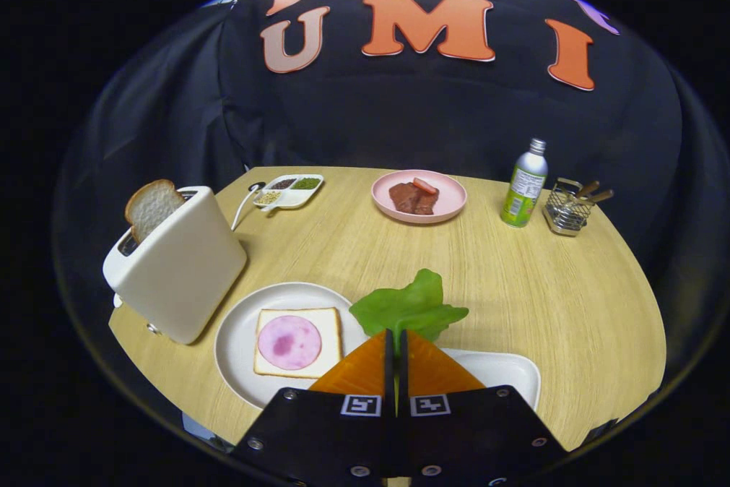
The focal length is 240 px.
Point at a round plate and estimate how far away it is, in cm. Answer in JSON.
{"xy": [453, 195], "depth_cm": 51.8}
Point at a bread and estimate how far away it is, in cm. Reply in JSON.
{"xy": [322, 316], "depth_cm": 25.5}
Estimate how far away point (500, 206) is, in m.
0.518
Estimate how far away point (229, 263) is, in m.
0.291
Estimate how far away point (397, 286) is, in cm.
32.8
